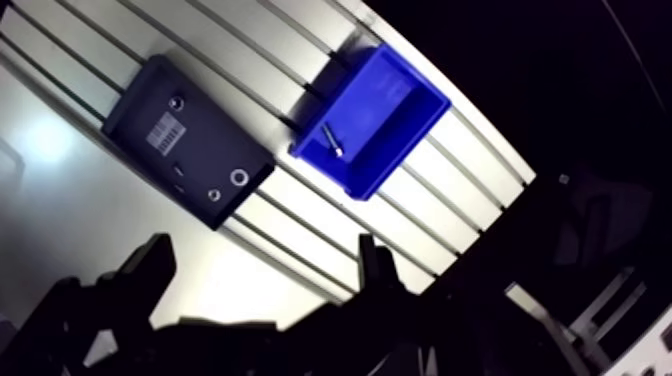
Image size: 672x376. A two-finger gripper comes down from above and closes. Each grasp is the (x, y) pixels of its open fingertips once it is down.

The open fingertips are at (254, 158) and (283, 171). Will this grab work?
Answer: Yes

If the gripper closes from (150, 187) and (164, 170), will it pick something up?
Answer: Yes

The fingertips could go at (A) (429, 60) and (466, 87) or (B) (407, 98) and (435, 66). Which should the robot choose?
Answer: B

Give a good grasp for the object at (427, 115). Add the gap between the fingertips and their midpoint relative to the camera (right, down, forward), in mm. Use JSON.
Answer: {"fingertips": [[315, 85], [352, 110]], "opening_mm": 51, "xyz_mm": [2, -112, 419]}

